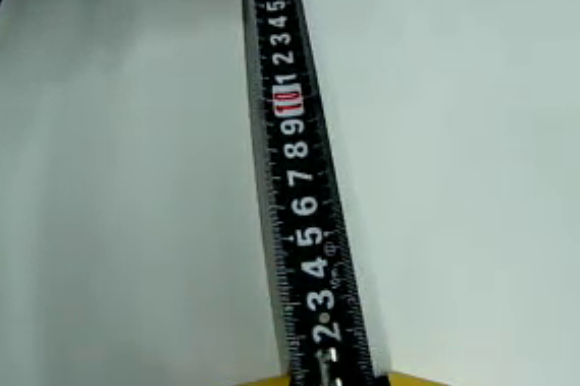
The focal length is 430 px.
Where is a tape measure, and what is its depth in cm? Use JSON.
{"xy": [308, 250], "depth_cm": 11.9}
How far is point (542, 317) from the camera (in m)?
0.131
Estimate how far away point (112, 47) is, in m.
0.184
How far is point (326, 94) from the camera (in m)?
0.168
